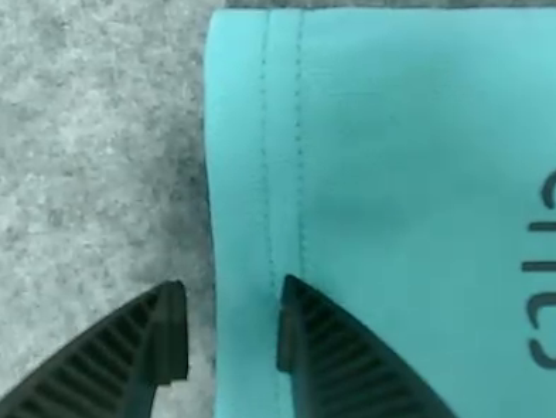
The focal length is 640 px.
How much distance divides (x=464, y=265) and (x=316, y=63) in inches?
1.92

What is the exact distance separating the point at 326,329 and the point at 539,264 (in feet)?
0.148

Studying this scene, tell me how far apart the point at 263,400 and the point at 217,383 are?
0.033 ft

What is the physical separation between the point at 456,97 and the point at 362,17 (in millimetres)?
23

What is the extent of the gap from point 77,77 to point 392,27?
0.064m

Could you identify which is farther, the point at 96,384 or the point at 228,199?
the point at 228,199

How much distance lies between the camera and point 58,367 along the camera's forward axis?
97mm

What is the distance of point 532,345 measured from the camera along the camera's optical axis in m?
0.129

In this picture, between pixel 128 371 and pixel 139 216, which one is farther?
pixel 139 216

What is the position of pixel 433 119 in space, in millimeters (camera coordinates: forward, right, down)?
(125, 30, -17)

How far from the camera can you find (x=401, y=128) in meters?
0.126

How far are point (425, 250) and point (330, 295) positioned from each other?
0.021 m

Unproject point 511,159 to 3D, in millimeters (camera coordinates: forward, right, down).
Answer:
(126, 44, -9)

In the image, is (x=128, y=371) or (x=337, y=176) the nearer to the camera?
(x=128, y=371)

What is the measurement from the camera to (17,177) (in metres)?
0.130

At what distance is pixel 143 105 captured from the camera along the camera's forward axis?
13.0cm

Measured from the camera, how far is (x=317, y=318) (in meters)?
0.118

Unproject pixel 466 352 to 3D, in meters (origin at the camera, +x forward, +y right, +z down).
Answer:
(0.130, 0.037, 0.028)

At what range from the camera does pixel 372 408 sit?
95 mm

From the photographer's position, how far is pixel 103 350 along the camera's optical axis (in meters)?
0.102

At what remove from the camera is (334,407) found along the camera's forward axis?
9.6cm
